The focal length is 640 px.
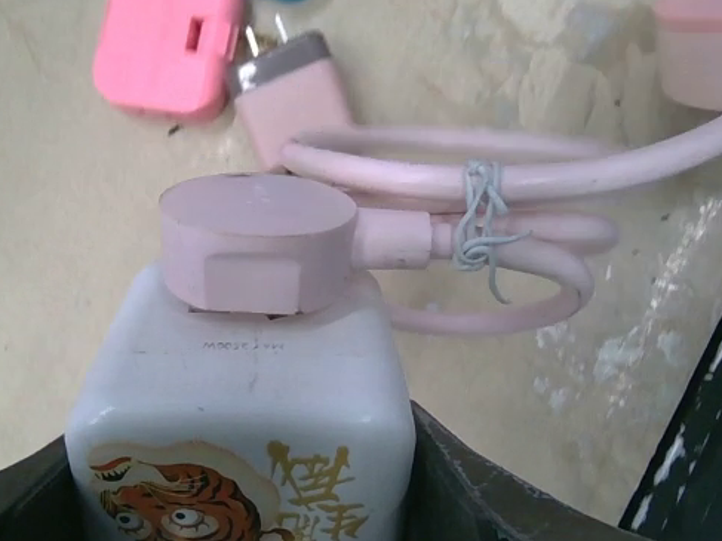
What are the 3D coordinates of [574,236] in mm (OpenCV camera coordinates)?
(45, -7, 142)

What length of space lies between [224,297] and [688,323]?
7.95 inches

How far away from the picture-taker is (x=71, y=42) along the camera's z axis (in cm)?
27.9

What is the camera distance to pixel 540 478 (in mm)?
246

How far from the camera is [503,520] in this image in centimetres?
7.7

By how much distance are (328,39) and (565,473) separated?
7.75 inches

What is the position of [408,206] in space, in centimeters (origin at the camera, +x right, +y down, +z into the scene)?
(0.9, -1.2, 12.9)

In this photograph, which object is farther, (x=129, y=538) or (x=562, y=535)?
(x=129, y=538)

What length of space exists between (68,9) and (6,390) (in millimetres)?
174

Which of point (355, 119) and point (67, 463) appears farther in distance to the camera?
point (355, 119)

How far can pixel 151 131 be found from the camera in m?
0.272

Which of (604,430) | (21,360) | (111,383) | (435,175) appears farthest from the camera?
(21,360)

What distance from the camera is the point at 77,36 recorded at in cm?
27.9

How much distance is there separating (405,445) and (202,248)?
4.5cm

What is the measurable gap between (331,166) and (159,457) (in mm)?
68

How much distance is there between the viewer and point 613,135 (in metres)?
0.256

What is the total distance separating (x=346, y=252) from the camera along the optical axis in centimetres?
11.1

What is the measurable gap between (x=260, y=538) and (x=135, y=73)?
213 millimetres

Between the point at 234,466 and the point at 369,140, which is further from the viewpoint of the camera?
the point at 369,140

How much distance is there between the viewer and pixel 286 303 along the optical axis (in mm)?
107

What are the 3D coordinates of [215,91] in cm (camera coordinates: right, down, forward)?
(-6.0, -7.3, 25.8)

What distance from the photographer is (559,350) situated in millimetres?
250

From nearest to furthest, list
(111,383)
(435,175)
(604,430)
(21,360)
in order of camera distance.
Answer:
(111,383) < (435,175) < (604,430) < (21,360)
